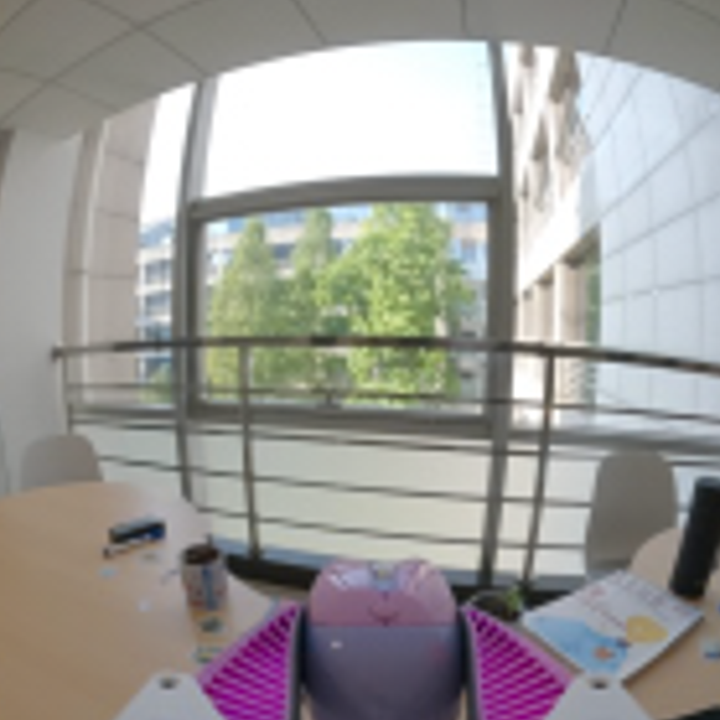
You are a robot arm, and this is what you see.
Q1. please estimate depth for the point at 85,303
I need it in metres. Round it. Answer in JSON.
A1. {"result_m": 2.4}

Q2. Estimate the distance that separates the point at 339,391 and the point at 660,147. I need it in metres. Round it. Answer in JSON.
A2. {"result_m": 2.3}

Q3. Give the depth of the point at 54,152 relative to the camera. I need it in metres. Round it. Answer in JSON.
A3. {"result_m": 2.0}

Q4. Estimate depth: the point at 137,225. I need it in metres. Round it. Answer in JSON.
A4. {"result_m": 2.4}

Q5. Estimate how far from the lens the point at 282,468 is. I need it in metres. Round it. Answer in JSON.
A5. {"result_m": 2.0}

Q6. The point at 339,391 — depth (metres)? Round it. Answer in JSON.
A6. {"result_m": 2.0}

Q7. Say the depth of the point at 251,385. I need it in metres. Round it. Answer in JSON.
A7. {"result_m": 2.0}

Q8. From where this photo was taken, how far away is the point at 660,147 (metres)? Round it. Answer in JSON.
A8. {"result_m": 1.9}

